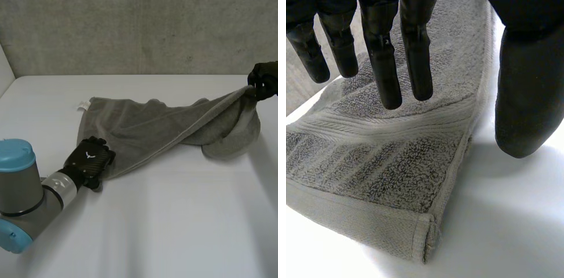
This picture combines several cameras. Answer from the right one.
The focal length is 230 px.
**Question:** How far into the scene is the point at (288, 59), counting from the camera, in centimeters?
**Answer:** 55.6 cm from the camera.

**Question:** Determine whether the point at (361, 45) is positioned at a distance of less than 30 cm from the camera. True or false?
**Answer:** false

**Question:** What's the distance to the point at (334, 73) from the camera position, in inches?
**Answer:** 25.1 in from the camera.

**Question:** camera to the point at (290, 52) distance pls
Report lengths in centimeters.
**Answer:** 55.8 cm from the camera.

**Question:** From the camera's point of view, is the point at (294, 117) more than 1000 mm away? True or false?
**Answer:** false

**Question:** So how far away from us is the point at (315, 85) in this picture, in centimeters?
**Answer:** Roughly 60.6 cm from the viewpoint.

